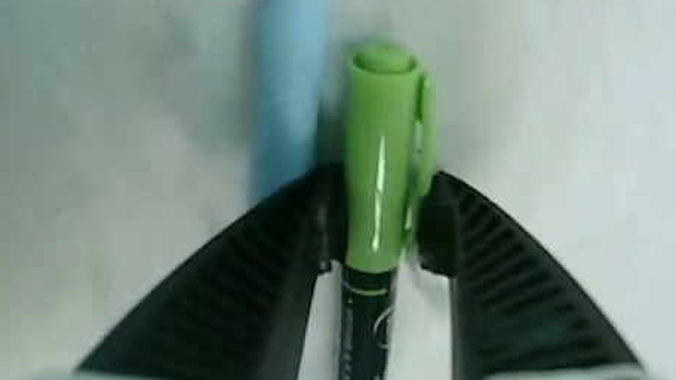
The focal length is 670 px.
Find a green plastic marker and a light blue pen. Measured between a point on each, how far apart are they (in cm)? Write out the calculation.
Green plastic marker: at (390, 101), depth ≈ 12.7 cm
Light blue pen: at (294, 3), depth ≈ 12.0 cm
Gap in the image plane ≈ 2.5 cm
Depth gap = 12.7 - 12.0 = 0.7 cm
Total distance = √(gap in the image plane² + depth gap²) = √(2.5² + 0.7²) = 2.6 cm
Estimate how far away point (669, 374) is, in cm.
16.5
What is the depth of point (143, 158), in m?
0.135
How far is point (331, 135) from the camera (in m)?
0.140
